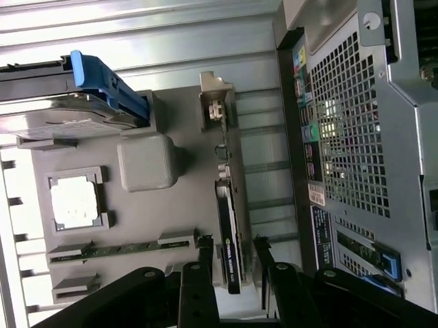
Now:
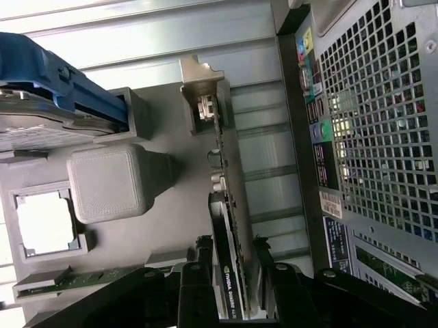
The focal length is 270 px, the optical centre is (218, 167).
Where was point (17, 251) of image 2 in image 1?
[48, 225]
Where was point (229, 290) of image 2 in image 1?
[229, 258]
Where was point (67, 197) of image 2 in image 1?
[93, 180]
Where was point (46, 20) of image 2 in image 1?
[79, 29]
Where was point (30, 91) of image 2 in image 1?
[94, 95]
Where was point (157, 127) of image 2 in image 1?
[172, 124]
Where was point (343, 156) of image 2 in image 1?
[327, 153]
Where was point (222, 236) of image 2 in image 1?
[224, 213]
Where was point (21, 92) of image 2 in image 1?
[88, 95]
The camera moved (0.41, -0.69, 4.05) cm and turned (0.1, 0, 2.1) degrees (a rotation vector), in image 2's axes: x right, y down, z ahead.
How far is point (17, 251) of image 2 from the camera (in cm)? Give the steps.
Same point in image 1: (48, 225)
Lens distortion: small
Corrected for the turn = (48, 225) rotated by (-0.1, 0, -2.1) degrees = (50, 232)
Shift in x = 50 − 17 = 33 px
Pixels from centre = 50 − 218 = -168 px
Depth = (focal length × move right − pixels from centre × move ahead) / shift = (270 × 0.41 − (-168) × 4.05) / 33 = (110.7 − (-680.4)) / 33 = 791.1 / 33 = 24.0 cm
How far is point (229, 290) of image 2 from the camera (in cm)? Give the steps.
Same point in image 1: (229, 258)
Lens distortion: small
Corrected for the turn = (229, 258) rotated by (-0.1, 0, -2.1) degrees = (232, 258)
Shift in y = 258 − 290 = -32 px
Pixels from centre = 258 − 167 = 91 px
Depth = (focal length × move down − pixels from centre × move ahead) / shift = (270 × (-0.69) − 91 × 4.05) / (-32) = (-186.3 − 368.55) / (-32) = -554.85 / (-32) = 17.3 cm
